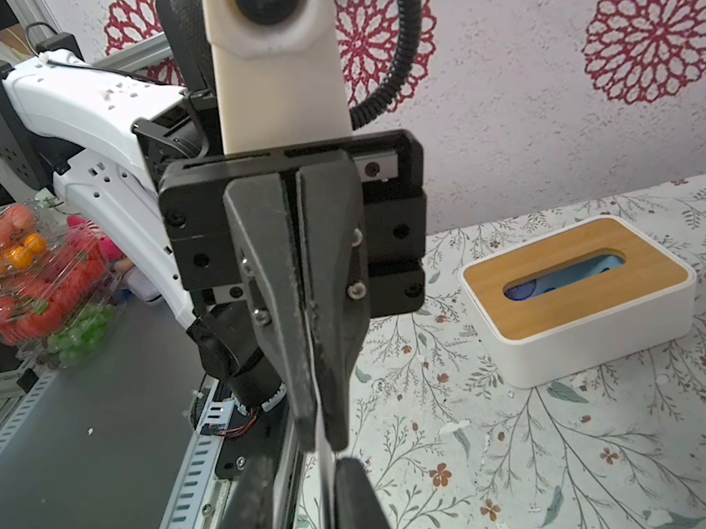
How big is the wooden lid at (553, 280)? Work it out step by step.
Real size ≈ 17.1 cm
Edges: (483, 306), (654, 245)
Size in pixels = sqrt((654 - 483)^2 + (306 - 245)^2) = 182 px
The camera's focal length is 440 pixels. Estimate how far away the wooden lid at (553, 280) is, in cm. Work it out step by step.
Distance = focal length * real size / size in pixels = 440 * 17.1 / 182 = 41.3 cm
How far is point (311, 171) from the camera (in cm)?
14.6
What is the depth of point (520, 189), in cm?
69.2
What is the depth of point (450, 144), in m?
0.672
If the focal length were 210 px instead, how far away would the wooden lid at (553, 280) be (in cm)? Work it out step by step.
Distance = focal length * real size / size in pixels = 210 * 17.1 / 182 = 19.7 cm
